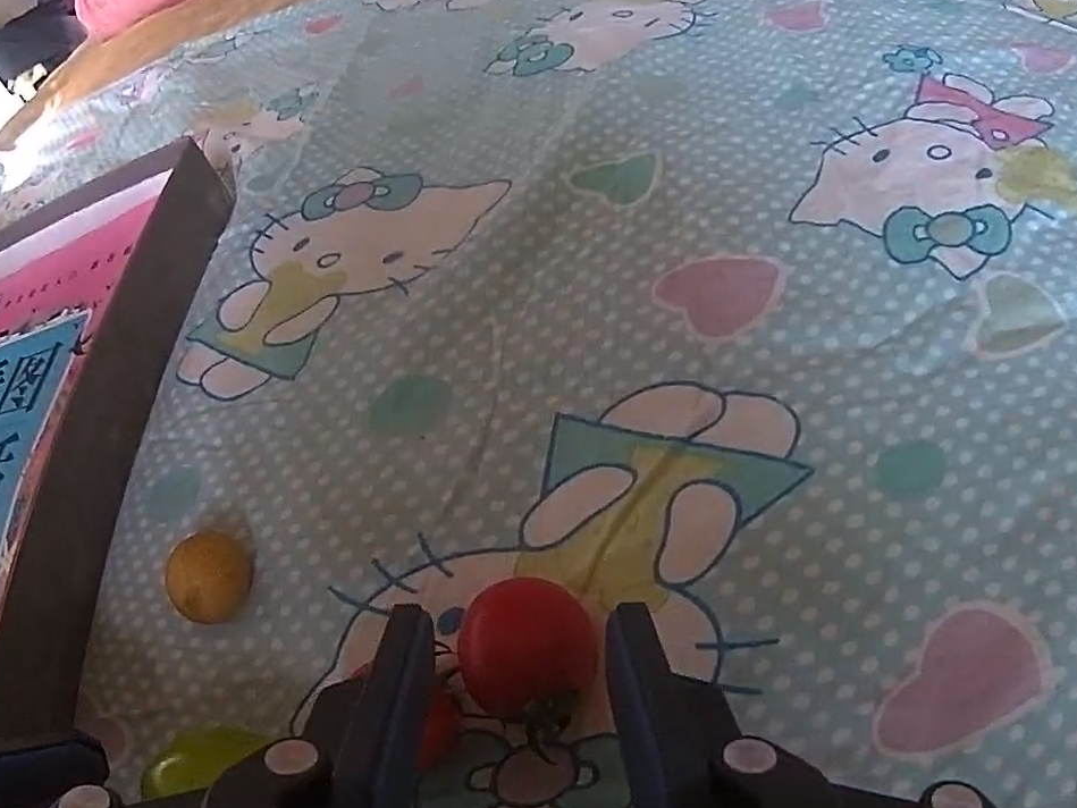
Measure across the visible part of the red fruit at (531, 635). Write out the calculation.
Physical span ≈ 3.0 cm
Edges: (510, 720), (545, 580)
Span in pixels = √((545 − 510)² + (720 − 580)²) = 144 px
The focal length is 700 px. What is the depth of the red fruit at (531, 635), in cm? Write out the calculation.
Distance = focal length × physical span ÷ span in pixels = 700 × 3.0 ÷ 144 = 14.6 cm
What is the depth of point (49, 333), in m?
0.273
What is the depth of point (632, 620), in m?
0.114
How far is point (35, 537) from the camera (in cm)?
17.2
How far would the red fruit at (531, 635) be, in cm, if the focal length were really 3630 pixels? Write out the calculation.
Distance = focal length × physical span ÷ span in pixels = 3630 × 3.0 ÷ 144 = 75.6 cm
